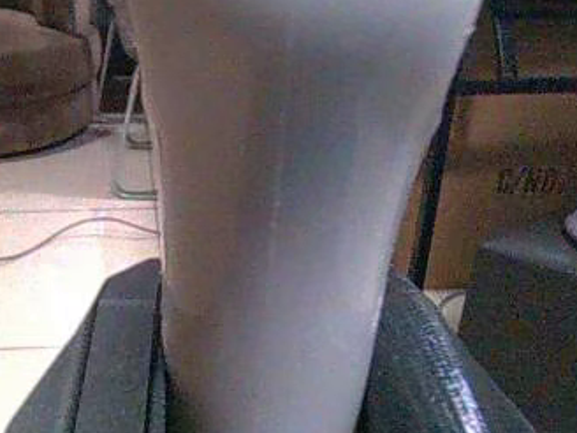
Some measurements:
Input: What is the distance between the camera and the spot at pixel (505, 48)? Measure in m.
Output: It's about 1.054 m away.
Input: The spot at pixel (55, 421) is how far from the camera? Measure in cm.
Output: Looks like 6.1 cm.
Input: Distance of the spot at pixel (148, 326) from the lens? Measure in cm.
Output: Depth: 7.1 cm.
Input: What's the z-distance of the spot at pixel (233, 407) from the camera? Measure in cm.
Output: I'd say 6.6 cm.
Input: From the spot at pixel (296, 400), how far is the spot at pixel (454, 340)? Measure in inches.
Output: Straight line: 0.7 in.
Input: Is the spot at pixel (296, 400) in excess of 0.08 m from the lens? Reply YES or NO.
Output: NO
